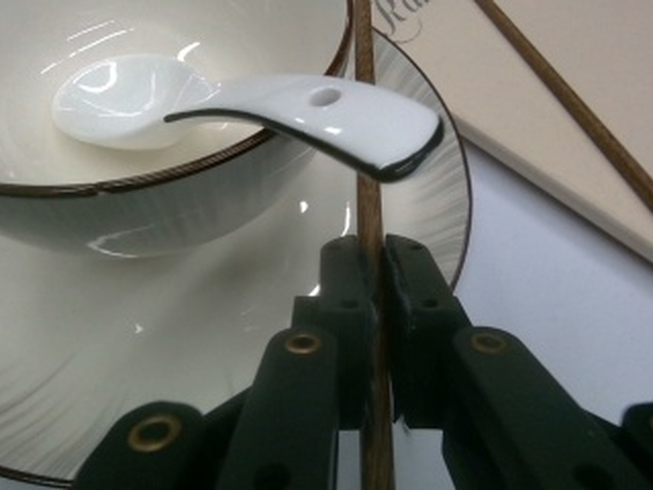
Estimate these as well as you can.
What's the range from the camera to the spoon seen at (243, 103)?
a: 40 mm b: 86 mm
b
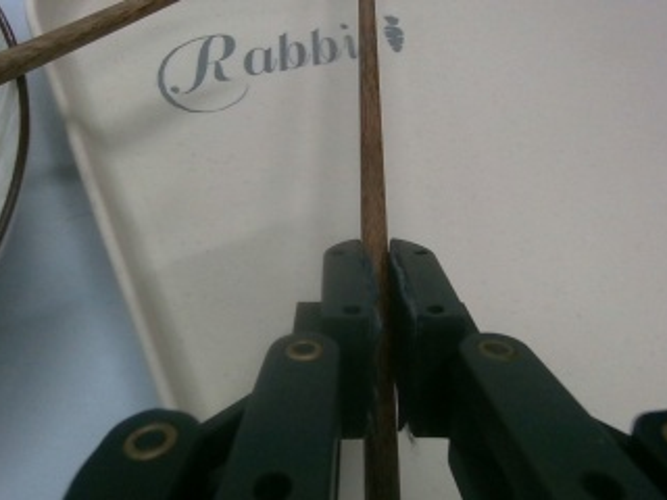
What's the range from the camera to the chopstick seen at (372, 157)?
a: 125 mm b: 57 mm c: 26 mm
a
